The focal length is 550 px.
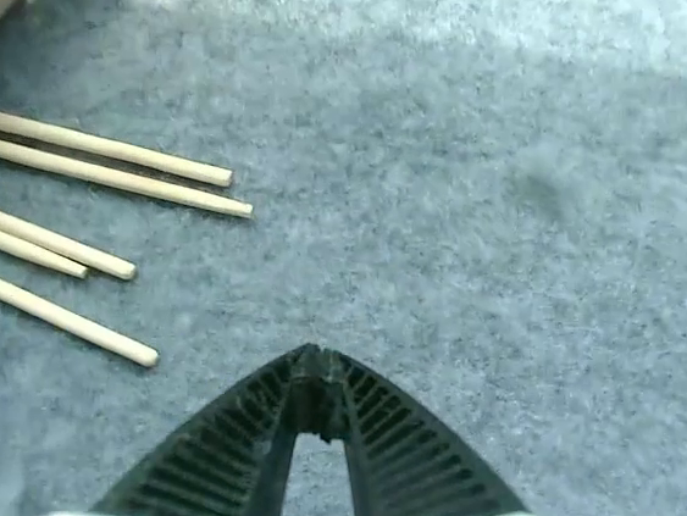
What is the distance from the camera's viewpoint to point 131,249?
0.594 feet

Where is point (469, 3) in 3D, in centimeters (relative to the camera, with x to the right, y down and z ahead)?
(4.7, -9.5, 20.6)

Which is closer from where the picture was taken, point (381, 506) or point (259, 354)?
point (381, 506)

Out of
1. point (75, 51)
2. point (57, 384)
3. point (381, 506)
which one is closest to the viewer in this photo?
point (381, 506)

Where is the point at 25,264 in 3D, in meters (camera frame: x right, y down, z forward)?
(-0.101, 0.002, 0.179)

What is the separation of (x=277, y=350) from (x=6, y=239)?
0.301 ft

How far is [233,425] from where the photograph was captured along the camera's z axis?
0.324 feet

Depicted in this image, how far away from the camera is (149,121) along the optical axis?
190mm

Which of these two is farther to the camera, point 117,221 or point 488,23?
point 488,23

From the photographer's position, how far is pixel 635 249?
7.54 inches

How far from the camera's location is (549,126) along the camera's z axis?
0.199 meters

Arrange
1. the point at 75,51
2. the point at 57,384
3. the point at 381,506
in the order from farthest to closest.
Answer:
the point at 75,51
the point at 57,384
the point at 381,506

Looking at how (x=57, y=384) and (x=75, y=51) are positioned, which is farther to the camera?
(x=75, y=51)

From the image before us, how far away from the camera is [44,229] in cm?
17.8

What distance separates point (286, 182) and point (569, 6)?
12.8 centimetres

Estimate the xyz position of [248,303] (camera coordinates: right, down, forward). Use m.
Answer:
(-0.031, 0.015, 0.180)

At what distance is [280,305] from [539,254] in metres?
0.091

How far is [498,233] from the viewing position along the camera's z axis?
0.623ft

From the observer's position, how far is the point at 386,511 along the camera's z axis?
81mm

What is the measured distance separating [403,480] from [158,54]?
0.552ft

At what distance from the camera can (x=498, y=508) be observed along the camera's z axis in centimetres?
8.0

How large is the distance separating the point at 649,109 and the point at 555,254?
0.068 metres

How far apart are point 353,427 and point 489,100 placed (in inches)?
5.58
